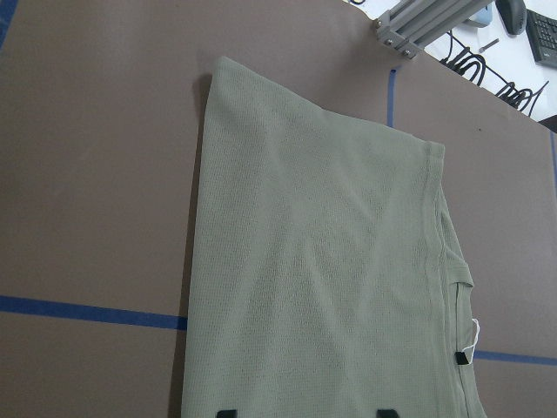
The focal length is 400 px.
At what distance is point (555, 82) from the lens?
1.026 meters

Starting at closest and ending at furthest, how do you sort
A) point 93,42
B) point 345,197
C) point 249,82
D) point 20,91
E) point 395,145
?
point 20,91 → point 93,42 → point 249,82 → point 345,197 → point 395,145

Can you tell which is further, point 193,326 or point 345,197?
point 345,197

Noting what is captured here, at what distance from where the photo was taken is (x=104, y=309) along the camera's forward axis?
0.960 feet

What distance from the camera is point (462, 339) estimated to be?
47.9 cm

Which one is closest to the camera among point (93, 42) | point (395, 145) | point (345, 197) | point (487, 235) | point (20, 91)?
point (20, 91)

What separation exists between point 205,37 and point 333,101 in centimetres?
15.7

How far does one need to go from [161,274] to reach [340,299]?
179 millimetres

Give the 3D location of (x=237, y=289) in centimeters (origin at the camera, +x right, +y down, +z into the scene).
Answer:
(-3.6, 6.7, 34.6)

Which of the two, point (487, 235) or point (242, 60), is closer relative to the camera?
point (242, 60)

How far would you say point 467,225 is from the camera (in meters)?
0.540

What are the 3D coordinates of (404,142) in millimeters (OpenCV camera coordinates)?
(157, -87, 508)

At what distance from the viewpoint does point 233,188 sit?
36.8cm

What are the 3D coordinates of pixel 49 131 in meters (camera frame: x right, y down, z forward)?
(-0.171, -0.060, 0.300)

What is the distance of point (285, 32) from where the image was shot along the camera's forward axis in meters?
0.447

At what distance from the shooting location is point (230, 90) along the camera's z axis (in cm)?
38.6

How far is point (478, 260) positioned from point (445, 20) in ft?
0.998

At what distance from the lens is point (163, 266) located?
12.65 inches

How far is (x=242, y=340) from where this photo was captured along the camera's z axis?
334 mm

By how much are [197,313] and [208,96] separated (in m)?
0.196

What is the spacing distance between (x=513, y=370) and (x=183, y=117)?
0.512m

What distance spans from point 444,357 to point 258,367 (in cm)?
24.1

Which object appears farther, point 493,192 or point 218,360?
point 493,192
